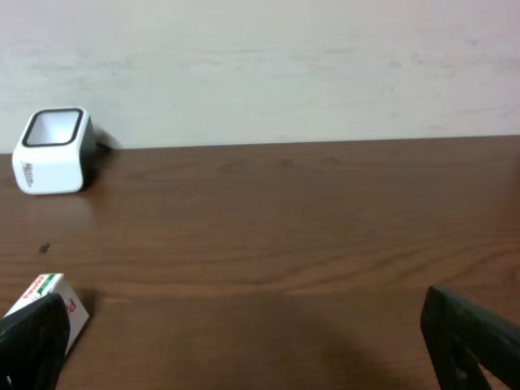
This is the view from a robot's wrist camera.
Dragging the box near (50, 282) to the right in the image: toward the centre or away from the centre?

toward the centre

Is the box near (50, 282) less or more of a hazard to an arm working on the right side of the view than to one on the left?

less

